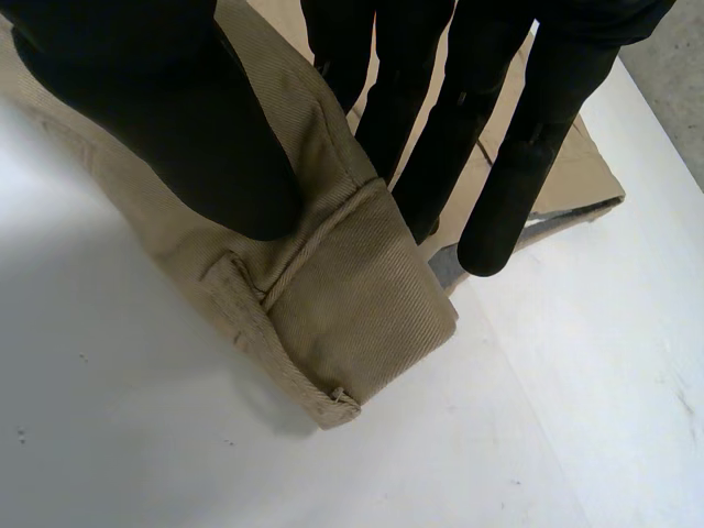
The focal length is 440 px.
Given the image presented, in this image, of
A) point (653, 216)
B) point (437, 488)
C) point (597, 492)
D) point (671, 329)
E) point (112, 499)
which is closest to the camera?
point (112, 499)

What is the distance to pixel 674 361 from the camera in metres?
0.323

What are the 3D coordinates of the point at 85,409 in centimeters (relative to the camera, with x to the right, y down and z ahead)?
(-7.1, 4.1, 11.7)

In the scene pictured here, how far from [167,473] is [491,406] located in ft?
0.463

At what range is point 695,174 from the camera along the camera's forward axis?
0.568 metres

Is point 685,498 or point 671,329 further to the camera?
point 671,329

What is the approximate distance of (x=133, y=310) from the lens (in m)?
0.131

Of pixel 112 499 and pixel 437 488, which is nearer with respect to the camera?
pixel 112 499

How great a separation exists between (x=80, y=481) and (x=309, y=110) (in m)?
0.111

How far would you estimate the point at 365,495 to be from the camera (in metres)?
0.149

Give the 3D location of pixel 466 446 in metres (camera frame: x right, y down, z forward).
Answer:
(0.050, 0.079, 0.183)

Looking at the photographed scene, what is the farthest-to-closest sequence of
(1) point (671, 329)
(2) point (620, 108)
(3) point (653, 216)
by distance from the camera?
(2) point (620, 108)
(3) point (653, 216)
(1) point (671, 329)

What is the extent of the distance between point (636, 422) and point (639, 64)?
1.763ft

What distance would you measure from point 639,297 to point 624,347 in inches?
2.48

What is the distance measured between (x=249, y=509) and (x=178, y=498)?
0.069 feet

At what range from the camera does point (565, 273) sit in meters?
0.280

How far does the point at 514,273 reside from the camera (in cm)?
24.8

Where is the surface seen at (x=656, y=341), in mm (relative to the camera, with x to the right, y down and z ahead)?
(228, 60, 318)

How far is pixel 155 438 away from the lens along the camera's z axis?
0.401 feet

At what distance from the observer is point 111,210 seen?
0.457ft

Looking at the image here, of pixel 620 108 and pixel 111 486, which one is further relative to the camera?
pixel 620 108

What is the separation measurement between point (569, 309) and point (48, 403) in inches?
10.42

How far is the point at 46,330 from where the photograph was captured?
11.8 cm
